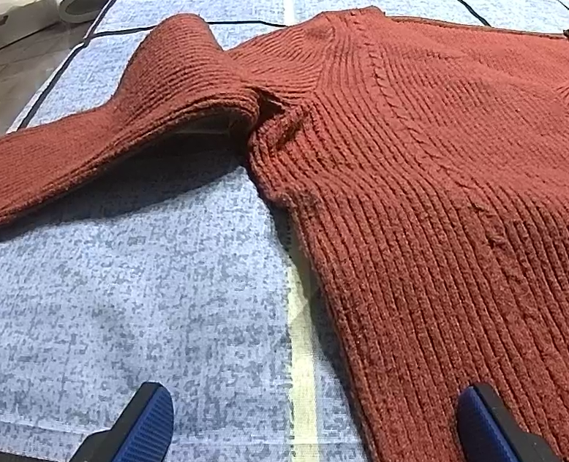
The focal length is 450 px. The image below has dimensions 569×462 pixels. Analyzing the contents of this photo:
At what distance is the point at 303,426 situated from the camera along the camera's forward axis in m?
0.112

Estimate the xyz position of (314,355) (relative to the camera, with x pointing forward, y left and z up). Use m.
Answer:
(0.127, -0.008, -0.036)

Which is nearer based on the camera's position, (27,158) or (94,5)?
(27,158)

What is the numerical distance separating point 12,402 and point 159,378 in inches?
1.98

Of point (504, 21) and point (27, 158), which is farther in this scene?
point (504, 21)

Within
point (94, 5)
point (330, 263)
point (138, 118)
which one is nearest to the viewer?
point (330, 263)

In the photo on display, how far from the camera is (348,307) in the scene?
0.409 feet

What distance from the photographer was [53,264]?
0.155m

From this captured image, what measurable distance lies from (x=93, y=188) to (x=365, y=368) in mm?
139

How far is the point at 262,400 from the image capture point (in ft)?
0.383

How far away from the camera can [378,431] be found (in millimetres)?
104

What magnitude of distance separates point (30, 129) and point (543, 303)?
0.256 m

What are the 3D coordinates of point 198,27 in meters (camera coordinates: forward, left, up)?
(0.211, 0.044, 0.104)

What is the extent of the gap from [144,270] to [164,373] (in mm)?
42

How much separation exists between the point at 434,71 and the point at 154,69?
0.524 ft

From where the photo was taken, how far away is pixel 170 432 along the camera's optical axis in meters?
0.108

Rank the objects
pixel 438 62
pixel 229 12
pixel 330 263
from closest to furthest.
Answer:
pixel 330 263
pixel 438 62
pixel 229 12

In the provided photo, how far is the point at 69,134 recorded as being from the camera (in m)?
0.208

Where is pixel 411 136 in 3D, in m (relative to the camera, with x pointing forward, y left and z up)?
(0.191, -0.055, 0.042)

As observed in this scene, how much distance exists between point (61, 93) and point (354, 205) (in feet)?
0.695

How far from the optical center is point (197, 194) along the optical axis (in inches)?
6.96

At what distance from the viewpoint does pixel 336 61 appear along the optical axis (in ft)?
0.822

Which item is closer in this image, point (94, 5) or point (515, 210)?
point (515, 210)
